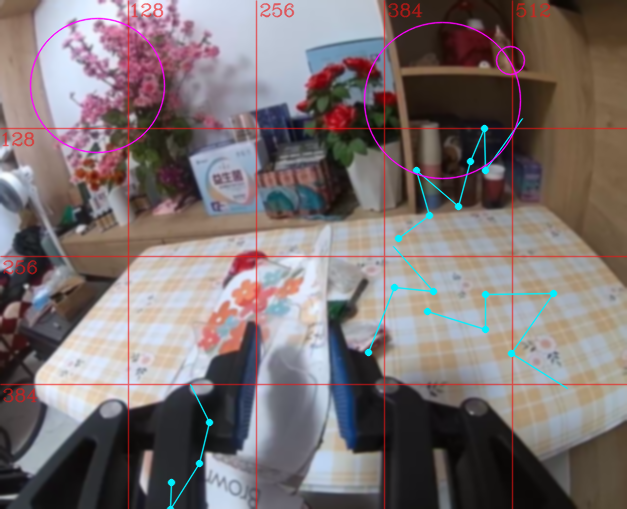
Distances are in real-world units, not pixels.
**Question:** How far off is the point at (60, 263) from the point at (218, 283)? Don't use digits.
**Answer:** one hundred sixty-five centimetres

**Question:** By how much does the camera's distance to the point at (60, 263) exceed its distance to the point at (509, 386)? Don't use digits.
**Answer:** one hundred fourteen centimetres

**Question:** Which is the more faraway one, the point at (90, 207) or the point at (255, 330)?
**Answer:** the point at (90, 207)

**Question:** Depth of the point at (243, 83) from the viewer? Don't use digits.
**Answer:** one hundred four centimetres

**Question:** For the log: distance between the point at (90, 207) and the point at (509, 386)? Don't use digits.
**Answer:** two hundred twenty-one centimetres

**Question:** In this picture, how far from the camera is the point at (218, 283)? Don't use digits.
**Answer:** sixty-one centimetres

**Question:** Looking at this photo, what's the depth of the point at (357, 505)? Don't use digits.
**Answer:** fifty-four centimetres

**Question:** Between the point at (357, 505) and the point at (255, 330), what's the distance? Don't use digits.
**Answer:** seventy-four centimetres

